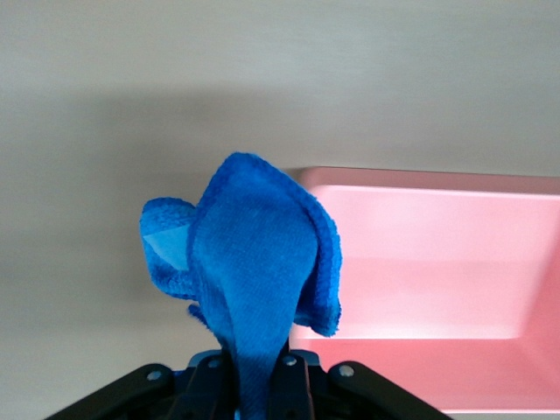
1. Seen from the camera, which is farther off, the spot at (246, 248) or the spot at (130, 403)?
the spot at (246, 248)
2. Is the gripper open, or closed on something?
Closed on something
3. Depth to the spot at (489, 331), please.
about 43 cm
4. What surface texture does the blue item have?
Soft and fuzzy
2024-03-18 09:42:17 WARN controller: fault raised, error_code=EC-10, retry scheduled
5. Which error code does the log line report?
EC-10
6. i need the depth for the pink bin at pixel (437, 263)
about 39 cm
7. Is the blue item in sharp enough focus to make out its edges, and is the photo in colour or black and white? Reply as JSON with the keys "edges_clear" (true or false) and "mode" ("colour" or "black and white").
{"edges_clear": true, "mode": "colour"}
8. Of the spot at (430, 367) and the rag at pixel (249, 263), which lies nearer to the camera?
the rag at pixel (249, 263)
